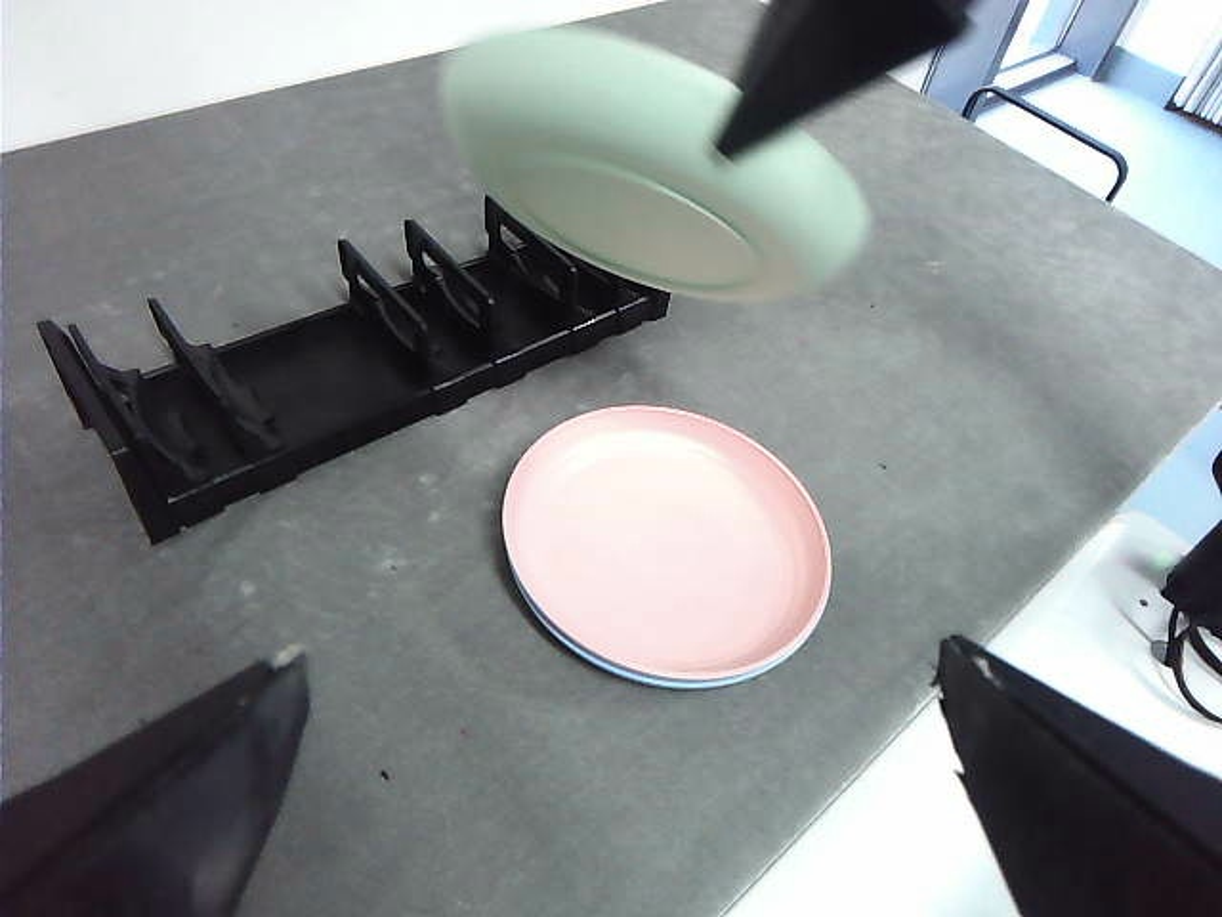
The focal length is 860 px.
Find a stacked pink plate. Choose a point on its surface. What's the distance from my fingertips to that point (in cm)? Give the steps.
Where the fingertips would meet: at (632, 667), depth ~ 12.3 cm
Stacked pink plate: at (671, 543), depth ~ 54.5 cm
Forward = object depth - fingertip depth = 54.5 - 12.3 = 42.2 cm
Right of the fingertips ~ 2.8 cm
Down from the fingertips ~ 2.3 cm
Distance = sqrt(forward**2 + right**2 + down**2) = sqrt(42.2**2 + 2.8**2 + 2.3**2) = 42.4 cm
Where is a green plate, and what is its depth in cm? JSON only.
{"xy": [648, 180], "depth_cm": 36.3}
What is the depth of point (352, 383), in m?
0.598
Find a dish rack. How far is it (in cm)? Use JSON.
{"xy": [327, 371], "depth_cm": 60.1}
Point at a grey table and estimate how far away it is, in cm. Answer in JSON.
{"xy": [991, 363], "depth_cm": 72.7}
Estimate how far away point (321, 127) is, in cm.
80.8
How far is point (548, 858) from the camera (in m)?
0.420
